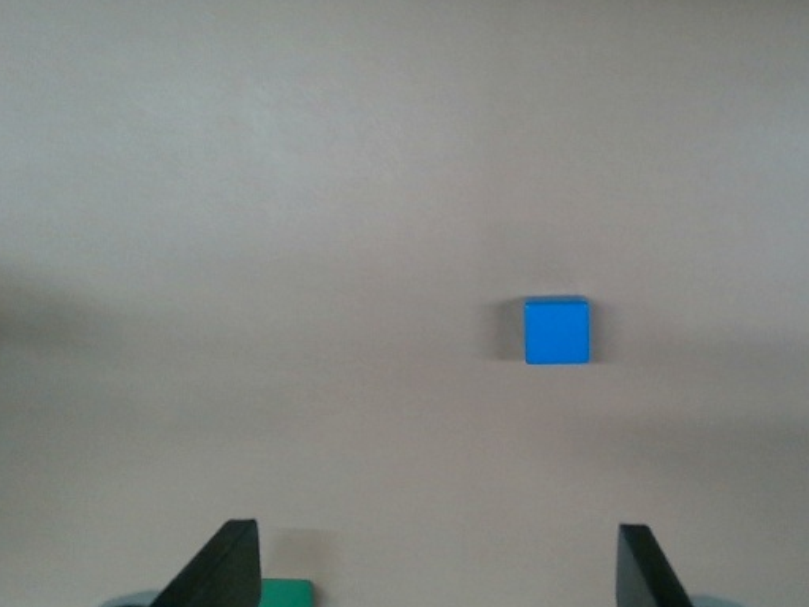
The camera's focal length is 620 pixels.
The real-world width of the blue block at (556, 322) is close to 0.051 m.
